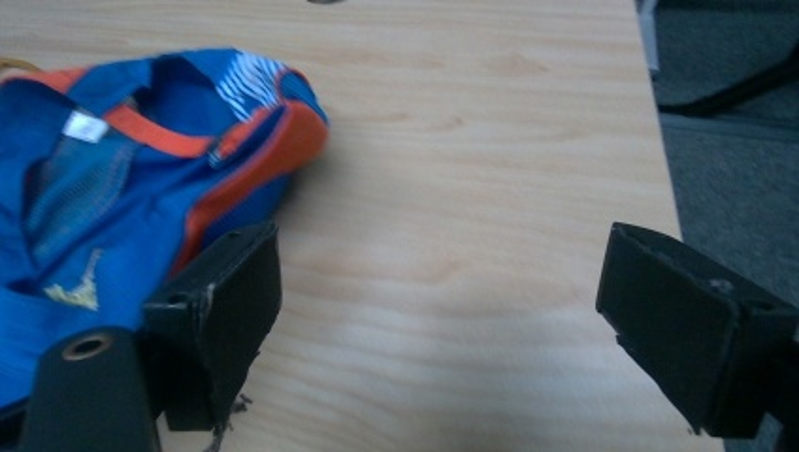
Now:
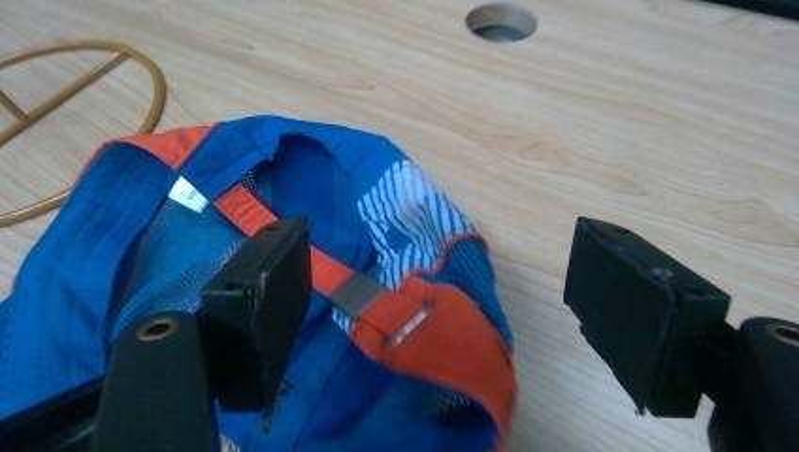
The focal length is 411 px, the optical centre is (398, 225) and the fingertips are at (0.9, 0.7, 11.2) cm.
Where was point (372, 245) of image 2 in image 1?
[235, 117]
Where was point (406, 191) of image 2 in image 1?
[248, 63]
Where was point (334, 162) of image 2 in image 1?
[204, 85]
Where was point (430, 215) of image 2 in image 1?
[264, 70]
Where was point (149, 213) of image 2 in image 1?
[48, 147]
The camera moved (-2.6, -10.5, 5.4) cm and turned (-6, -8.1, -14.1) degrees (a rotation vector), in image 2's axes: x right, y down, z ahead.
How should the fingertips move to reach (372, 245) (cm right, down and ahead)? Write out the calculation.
Same point in image 1: (235, 117)
Lens distortion: small
With the camera's turn undone = (235, 117) rotated by (6, 8.1, 14.1) degrees = (330, 45)
Parallax in y = 45 - 245 = -200 px
Pixels from centre = 45 - 225 = -180 px
Depth = (focal length * move down - pixels from centre * move ahead) / parallax = (411 * (-10.5) - (-180) * 5.4) / (-200) = (-4315.5 - (-972)) / (-200) = -3343.5 / (-200) = 16.7 cm
Right of the camera = (x - centre x) * depth / focal length = (372 - 398) * 16.7 / 411 = -1.1 cm
Down from the camera = (y - centre y) * depth / focal length = (245 - 225) * 16.7 / 411 = 0.8 cm
Offset = (right, down, depth) - fingertips = (-1.1, 0.8, 16.7) - (0.9, 0.7, 11.2) = (-2.0, 0.1, 5.5) cm
Between the fingers? no
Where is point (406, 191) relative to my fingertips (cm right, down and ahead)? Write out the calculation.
Same point in image 1: (248, 63)
Lens distortion: small
With the camera's turn undone = (248, 63) rotated by (6, 8.1, 14.1) degrees = (354, -8)
Parallax in y = -8 - 191 = -199 px
Pixels from centre = -8 - 225 = -233 px
Depth = (focal length * move down - pixels from centre * move ahead) / parallax = (411 * (-10.5) - (-233) * 5.4) / (-199) = (-4315.5 - (-1258.2)) / (-199) = -3057.3 / (-199) = 15.4 cm
Right of the camera = (x - centre x) * depth / focal length = (406 - 398) * 15.4 / 411 = 0.3 cm
Down from the camera = (y - centre y) * depth / focal length = (191 - 225) * 15.4 / 411 = -1.3 cm
Offset = (right, down, depth) - fingertips = (0.3, -1.3, 15.4) - (0.9, 0.7, 11.2) = (-0.6, -2.0, 4.2) cm
Between the fingers? no
